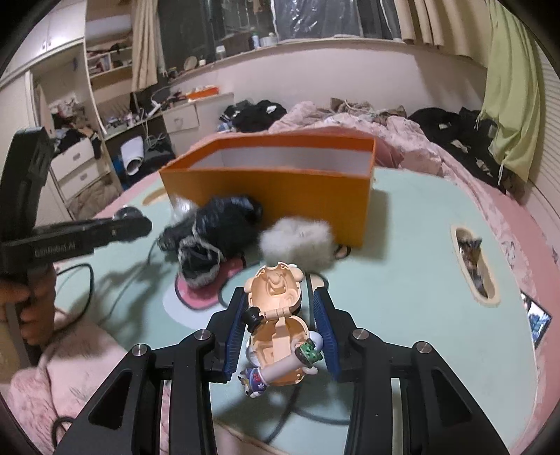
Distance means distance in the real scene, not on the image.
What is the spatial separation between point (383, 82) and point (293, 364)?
136.2 centimetres

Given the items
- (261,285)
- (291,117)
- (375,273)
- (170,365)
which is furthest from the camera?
(291,117)

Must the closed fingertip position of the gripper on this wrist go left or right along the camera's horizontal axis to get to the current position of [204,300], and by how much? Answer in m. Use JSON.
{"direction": "left", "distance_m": 0.059}

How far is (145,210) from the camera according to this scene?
0.294m

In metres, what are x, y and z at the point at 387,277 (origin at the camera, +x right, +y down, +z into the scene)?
(0.081, 0.030, 0.148)

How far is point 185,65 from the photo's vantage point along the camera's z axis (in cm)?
129.2

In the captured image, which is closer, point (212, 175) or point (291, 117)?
point (212, 175)

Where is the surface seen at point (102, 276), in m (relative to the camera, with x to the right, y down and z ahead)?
(-0.207, 0.045, 0.185)

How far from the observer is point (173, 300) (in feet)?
0.510

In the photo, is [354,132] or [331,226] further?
[354,132]

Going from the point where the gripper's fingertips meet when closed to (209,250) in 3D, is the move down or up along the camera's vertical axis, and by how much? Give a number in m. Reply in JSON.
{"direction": "up", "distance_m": 0.027}

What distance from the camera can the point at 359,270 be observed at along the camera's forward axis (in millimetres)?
158

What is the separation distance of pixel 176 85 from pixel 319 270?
2093 millimetres

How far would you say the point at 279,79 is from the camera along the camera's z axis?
1.132 m

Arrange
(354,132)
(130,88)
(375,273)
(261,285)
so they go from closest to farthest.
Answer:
(261,285)
(375,273)
(354,132)
(130,88)

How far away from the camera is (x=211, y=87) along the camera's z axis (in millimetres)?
1238

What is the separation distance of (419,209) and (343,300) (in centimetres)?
15.2

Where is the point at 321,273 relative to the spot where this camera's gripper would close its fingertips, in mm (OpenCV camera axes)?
(30, -9, 32)

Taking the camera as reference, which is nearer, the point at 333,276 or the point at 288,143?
the point at 333,276

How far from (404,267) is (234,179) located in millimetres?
159

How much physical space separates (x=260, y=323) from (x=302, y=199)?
4.05 inches

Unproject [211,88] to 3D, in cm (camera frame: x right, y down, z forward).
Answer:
(-49.9, -107.7, 123.6)

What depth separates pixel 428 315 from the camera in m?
0.116

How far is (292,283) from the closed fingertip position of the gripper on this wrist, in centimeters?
2.2

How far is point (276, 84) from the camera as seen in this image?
3.824ft

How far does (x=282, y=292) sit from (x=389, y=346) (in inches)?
2.43

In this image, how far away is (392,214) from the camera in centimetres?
20.6
